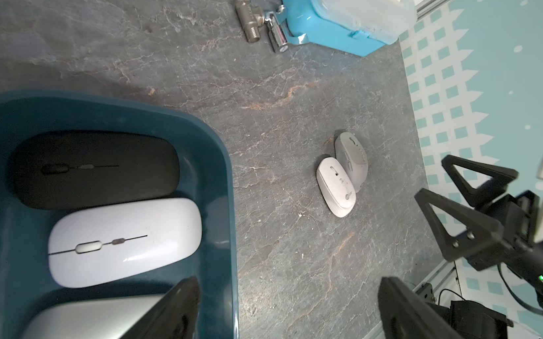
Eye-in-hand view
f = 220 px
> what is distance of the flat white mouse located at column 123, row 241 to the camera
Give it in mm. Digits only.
192
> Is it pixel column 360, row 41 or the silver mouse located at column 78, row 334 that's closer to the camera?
silver mouse located at column 78, row 334
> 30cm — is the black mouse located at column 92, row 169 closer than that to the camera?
Yes.
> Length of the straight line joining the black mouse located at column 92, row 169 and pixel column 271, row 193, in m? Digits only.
0.194
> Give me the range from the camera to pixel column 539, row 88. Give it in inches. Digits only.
19.3
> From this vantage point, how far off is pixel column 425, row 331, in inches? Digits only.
2.5
